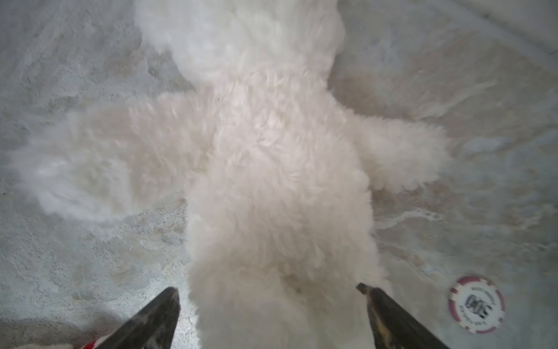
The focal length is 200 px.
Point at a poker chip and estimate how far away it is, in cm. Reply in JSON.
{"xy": [477, 308], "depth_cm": 15.7}
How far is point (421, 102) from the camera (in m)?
0.173
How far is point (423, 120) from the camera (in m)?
0.172
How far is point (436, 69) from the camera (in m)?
0.175
